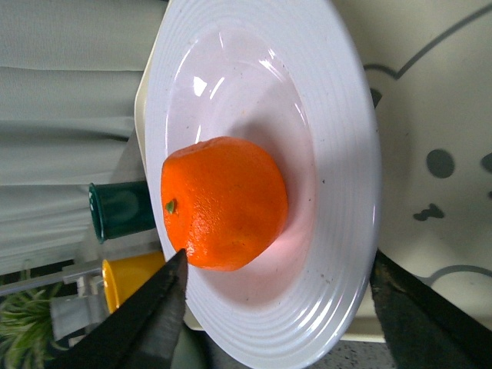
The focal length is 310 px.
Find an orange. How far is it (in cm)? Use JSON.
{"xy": [224, 195], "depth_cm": 14.1}
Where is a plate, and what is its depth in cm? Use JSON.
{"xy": [264, 72], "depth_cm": 17.0}
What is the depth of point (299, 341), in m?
0.130
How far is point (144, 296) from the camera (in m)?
0.075
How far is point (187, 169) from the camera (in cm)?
14.8
